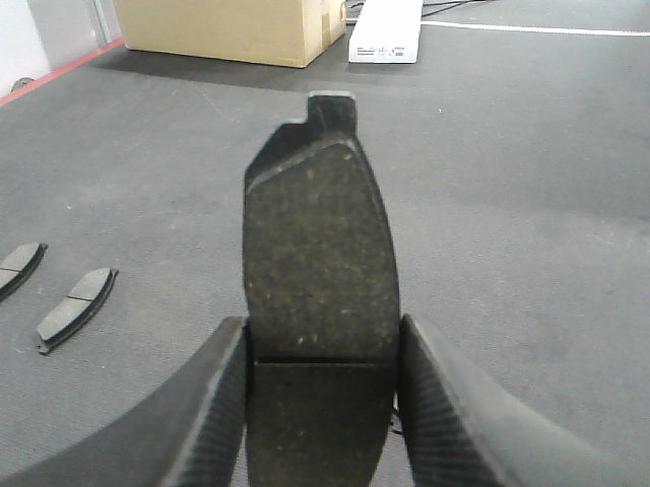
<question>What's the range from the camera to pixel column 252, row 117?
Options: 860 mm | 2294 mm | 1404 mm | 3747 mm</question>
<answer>860 mm</answer>
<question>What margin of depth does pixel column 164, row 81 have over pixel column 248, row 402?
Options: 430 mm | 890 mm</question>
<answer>890 mm</answer>
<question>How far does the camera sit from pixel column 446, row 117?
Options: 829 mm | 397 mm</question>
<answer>829 mm</answer>
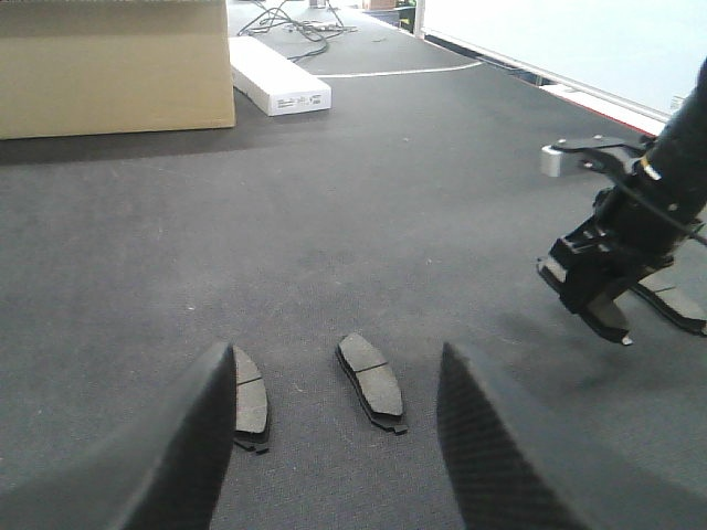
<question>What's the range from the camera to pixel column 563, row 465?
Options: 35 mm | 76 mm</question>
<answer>76 mm</answer>
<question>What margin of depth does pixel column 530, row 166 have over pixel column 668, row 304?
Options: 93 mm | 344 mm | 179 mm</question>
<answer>344 mm</answer>
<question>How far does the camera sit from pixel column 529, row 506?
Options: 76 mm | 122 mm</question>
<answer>76 mm</answer>
